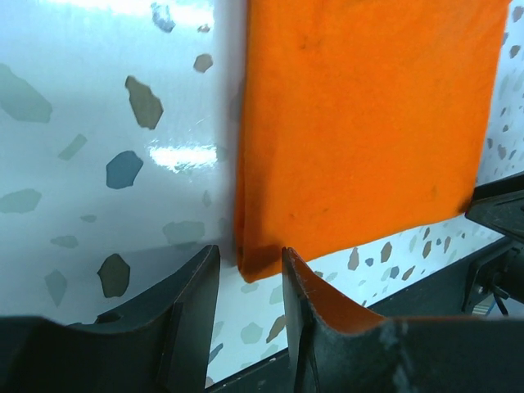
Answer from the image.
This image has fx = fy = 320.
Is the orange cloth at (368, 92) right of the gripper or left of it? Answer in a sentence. In this image, the orange cloth sits on the gripper's right.
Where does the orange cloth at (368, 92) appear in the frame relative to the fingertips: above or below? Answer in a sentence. In the frame, the orange cloth at (368, 92) is above the fingertips.
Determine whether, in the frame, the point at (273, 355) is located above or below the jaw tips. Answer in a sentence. The point at (273, 355) appears below the jaw tips in the frame.
